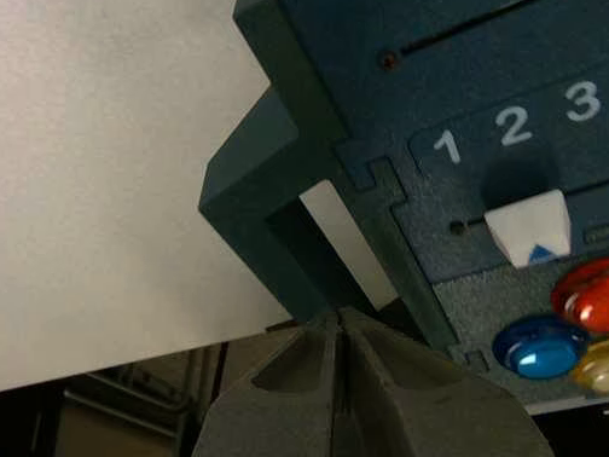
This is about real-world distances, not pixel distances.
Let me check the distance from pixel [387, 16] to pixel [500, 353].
130 millimeters

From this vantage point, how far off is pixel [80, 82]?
216 millimeters

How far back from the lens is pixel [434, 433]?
74 millimeters

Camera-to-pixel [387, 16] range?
102 millimeters

